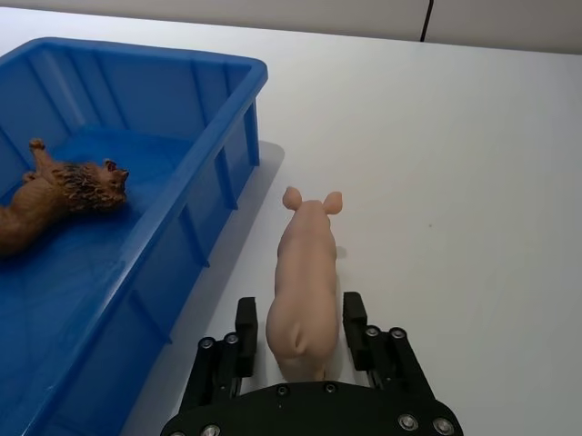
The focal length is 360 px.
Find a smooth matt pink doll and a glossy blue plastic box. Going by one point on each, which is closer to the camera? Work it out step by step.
Smooth matt pink doll: pixel (305, 272), depth: about 15.8 cm
Glossy blue plastic box: pixel (195, 227), depth: about 18.5 cm
Compare the depths: 15.8 < 18.5
Answer: smooth matt pink doll
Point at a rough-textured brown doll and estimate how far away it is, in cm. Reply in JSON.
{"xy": [54, 195], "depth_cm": 21.4}
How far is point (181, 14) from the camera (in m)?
0.469
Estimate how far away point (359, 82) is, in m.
0.358
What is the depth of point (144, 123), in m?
0.289
